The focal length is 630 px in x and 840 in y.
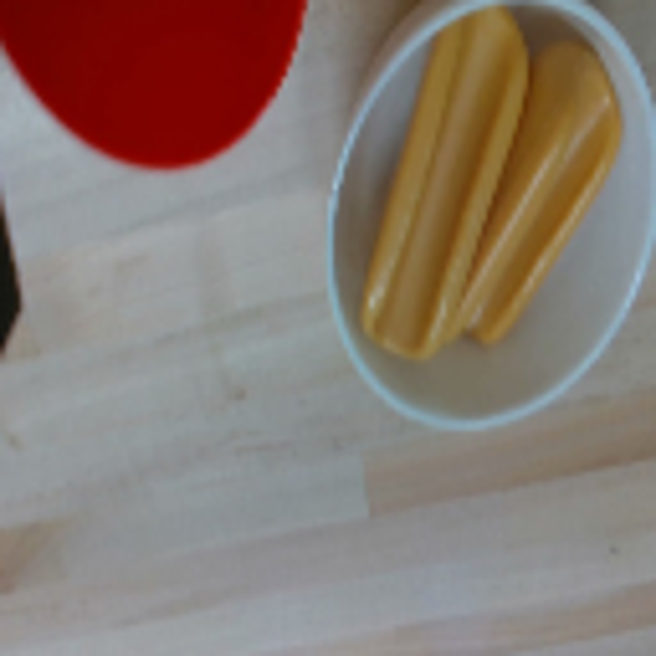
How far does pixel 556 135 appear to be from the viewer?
0.647ft

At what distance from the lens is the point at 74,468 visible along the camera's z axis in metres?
0.311

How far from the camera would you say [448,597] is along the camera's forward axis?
1.186 ft

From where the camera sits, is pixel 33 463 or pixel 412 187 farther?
pixel 33 463

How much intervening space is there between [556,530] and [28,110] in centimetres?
29.1

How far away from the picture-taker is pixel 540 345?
23.7cm

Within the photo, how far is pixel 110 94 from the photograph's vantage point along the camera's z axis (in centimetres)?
15.9

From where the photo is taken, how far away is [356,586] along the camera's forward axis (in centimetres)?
35.6

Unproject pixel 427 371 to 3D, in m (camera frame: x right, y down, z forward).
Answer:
(0.038, 0.013, 0.242)

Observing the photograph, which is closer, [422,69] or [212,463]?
[422,69]

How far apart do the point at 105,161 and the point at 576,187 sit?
0.558 ft

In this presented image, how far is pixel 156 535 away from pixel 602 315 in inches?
9.14

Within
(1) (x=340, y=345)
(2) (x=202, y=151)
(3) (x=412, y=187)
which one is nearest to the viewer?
(2) (x=202, y=151)

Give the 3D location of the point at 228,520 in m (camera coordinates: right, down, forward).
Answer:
(-0.052, 0.075, 0.330)

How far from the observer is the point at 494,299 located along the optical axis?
0.237 m

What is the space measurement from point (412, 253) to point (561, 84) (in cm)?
6.0

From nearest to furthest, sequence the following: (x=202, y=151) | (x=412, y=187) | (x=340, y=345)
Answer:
(x=202, y=151) < (x=412, y=187) < (x=340, y=345)

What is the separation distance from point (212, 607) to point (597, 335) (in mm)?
240

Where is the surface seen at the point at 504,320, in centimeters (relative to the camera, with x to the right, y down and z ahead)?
(6.6, -0.2, 23.8)

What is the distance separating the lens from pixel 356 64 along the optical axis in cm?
22.7

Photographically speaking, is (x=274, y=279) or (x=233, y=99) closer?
(x=233, y=99)

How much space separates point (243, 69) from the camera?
159 mm

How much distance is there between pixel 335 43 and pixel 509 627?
27.7cm
